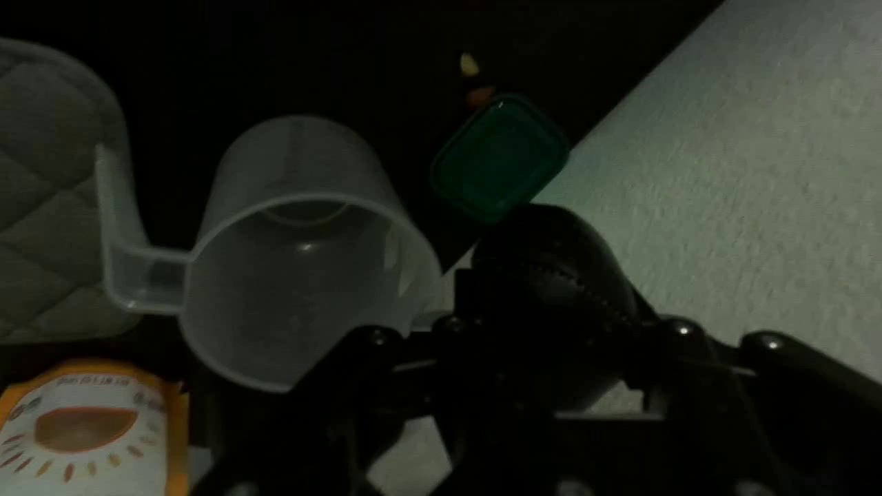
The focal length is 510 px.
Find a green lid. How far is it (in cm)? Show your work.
Pixel: (499, 159)
Edge pixels: (455, 204), (544, 114)
Apparent size = sqrt((544 - 455)^2 + (204 - 114)^2) = 127 px
Actual size: about 9.0 cm
Distance from the camera = focal length * actual size / apparent size = 510 * 9.0 / 127 = 36.1 cm
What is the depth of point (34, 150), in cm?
26.4
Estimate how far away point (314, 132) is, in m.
0.28
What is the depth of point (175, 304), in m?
0.24
